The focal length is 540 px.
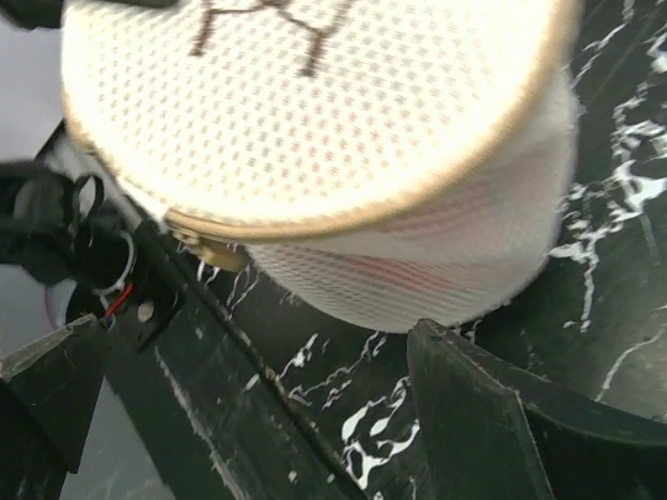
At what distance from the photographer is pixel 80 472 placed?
45.7cm

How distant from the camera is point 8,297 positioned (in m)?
0.630

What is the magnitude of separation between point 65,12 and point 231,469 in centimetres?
31.8

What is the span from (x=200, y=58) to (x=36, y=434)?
0.120m

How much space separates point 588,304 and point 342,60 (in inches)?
8.57

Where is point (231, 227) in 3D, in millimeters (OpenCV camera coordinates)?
(-31, -7, 160)

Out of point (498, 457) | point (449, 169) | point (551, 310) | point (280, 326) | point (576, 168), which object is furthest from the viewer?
point (280, 326)

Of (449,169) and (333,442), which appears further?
(333,442)

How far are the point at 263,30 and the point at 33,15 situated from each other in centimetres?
10.1

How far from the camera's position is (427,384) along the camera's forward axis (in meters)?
0.132

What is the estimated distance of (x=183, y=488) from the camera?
1.296ft

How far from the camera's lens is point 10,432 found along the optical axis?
0.293 ft

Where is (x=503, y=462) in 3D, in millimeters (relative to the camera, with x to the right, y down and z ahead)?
(27, 35, 88)

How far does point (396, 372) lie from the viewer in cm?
34.7

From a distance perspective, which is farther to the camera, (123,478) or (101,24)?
(123,478)

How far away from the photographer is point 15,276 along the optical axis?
641mm

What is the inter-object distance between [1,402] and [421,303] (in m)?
0.193

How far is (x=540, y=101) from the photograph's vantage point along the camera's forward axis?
0.509 feet

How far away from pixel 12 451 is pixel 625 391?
0.285m

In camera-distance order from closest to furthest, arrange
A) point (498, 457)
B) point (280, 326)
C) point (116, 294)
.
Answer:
point (498, 457) → point (280, 326) → point (116, 294)

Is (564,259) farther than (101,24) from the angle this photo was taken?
Yes

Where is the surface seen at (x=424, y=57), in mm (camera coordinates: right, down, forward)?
(26, -56, 161)

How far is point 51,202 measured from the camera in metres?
0.426
